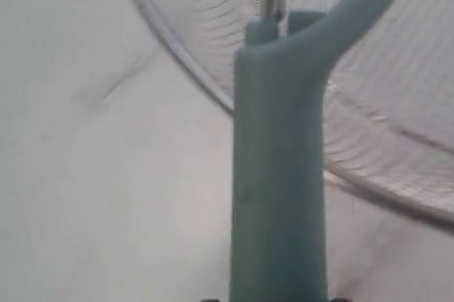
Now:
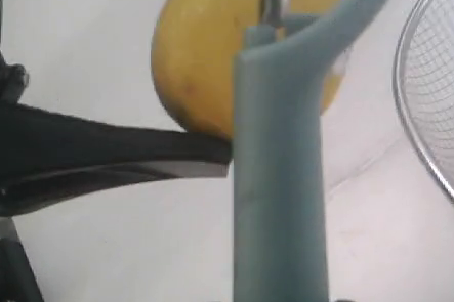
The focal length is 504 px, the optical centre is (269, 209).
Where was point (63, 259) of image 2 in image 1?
out of view
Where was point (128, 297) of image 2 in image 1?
out of view
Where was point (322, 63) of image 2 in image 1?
moved
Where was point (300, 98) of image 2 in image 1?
moved
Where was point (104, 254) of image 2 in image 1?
out of view
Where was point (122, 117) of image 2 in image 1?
out of view
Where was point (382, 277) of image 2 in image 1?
[175, 183]
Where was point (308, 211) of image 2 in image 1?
moved
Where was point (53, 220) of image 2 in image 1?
out of view
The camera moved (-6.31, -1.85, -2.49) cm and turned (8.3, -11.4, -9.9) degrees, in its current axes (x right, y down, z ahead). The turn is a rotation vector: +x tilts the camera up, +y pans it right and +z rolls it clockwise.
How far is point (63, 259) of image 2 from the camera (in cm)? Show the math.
Match in image 1: out of view, so can't triangulate
Estimated depth ≈ 43.6 cm
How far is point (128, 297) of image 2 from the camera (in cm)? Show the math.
Match in image 1: out of view, so can't triangulate
Estimated depth ≈ 38.4 cm
